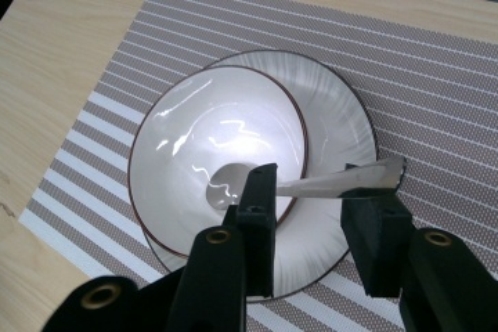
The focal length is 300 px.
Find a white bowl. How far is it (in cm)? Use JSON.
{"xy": [224, 121], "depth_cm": 20.9}
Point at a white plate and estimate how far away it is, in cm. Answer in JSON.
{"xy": [311, 246], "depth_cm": 20.5}
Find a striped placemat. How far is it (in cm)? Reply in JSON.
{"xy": [469, 100], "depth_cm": 21.1}
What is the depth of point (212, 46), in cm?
28.6
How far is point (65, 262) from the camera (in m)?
0.27
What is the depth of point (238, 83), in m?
0.19
